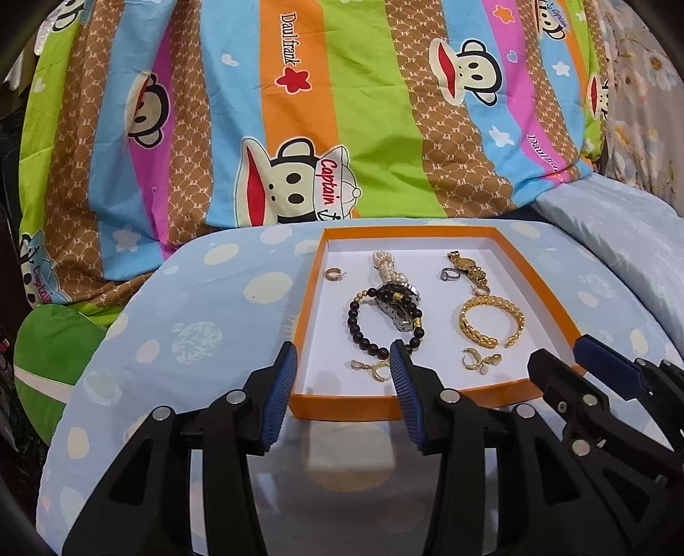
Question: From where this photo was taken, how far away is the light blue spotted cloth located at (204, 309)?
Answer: About 9.4 in.

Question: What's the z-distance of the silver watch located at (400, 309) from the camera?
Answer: Estimated at 8.0 in.

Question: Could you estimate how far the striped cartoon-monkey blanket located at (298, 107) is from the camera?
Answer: Its depth is about 15.5 in.

